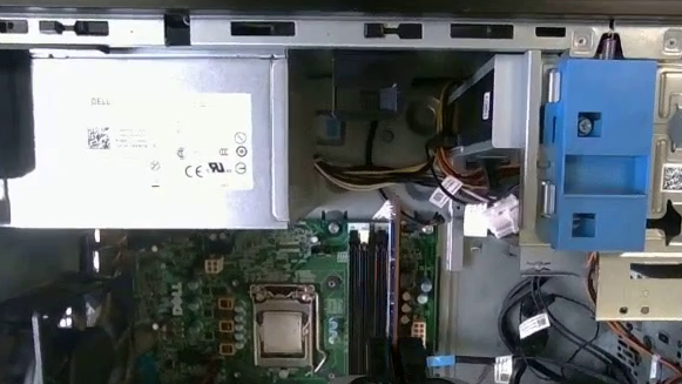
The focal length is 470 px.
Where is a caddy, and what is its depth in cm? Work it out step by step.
Location: (599, 153)
Opposite edges: (590, 250), (601, 60)
Size in pixels = sqrt((601 - 590)^2 + (250 - 60)^2) = 190 px
Actual size: about 8.1 cm
Depth = focal length * actual size / size in pixels = 470 * 8.1 / 190 = 20.0 cm
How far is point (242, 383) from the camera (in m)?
0.370
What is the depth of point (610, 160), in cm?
20.3
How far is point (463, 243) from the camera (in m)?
0.363
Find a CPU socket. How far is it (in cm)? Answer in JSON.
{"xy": [285, 332], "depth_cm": 36.0}
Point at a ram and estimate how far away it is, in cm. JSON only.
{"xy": [393, 282], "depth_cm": 34.3}
